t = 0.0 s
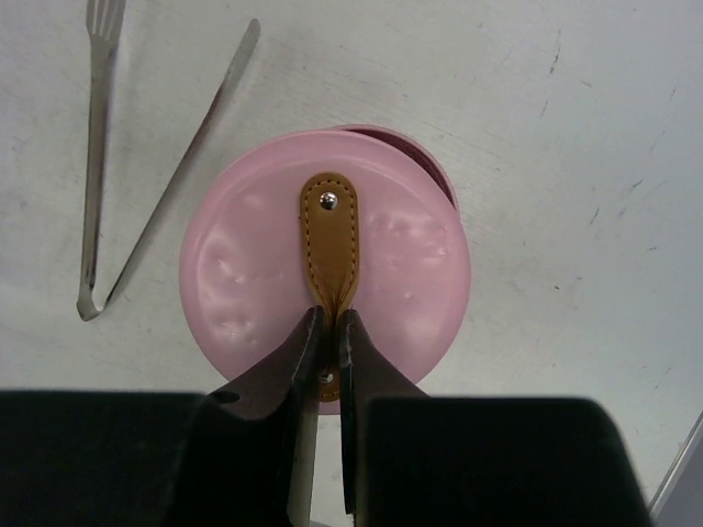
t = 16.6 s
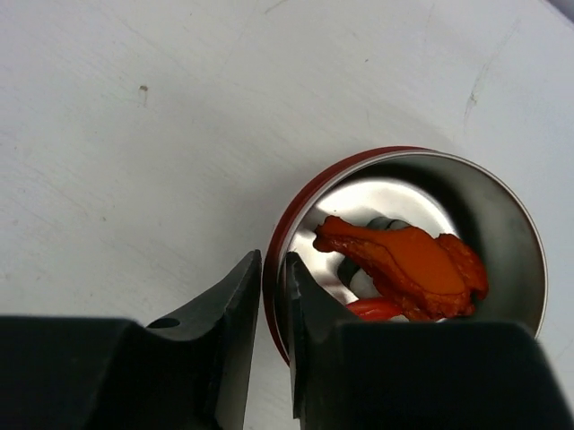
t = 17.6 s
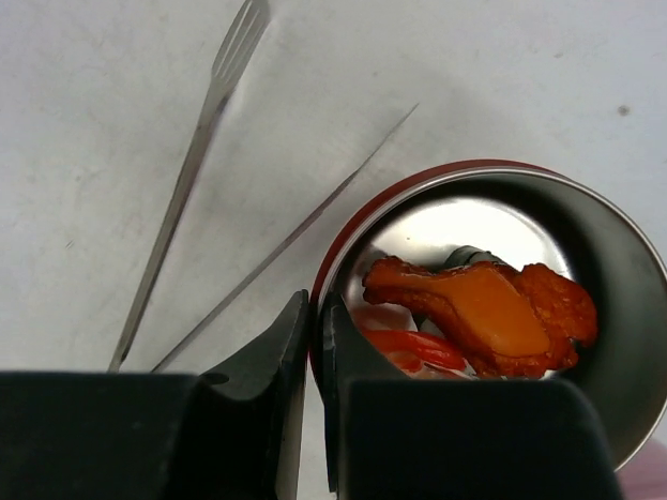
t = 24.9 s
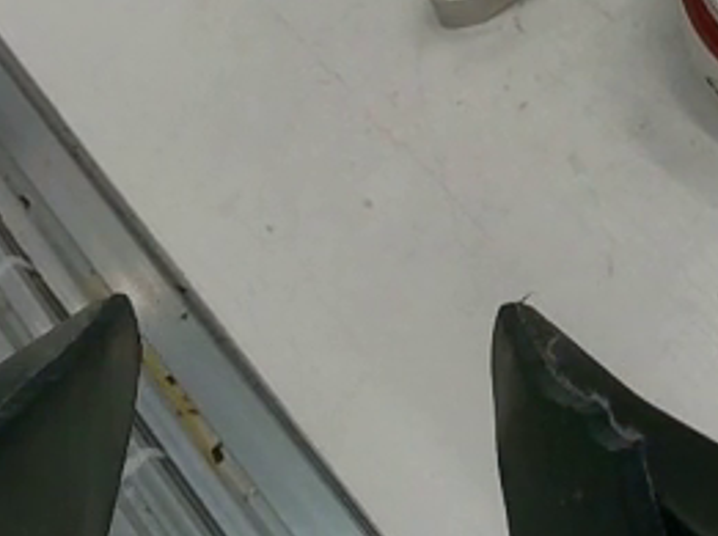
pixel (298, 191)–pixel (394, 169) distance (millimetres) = 37
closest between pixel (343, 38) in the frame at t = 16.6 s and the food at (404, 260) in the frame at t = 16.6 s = food at (404, 260) in the frame at t = 16.6 s
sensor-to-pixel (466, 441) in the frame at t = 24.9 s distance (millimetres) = 360
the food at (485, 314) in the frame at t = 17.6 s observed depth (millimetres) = 124
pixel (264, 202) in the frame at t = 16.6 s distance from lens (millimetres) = 184
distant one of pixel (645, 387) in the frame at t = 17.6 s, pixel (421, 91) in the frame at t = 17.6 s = pixel (421, 91) in the frame at t = 17.6 s
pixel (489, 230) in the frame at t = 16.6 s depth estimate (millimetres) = 172
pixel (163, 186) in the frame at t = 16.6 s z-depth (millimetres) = 179
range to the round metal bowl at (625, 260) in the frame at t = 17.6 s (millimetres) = 138
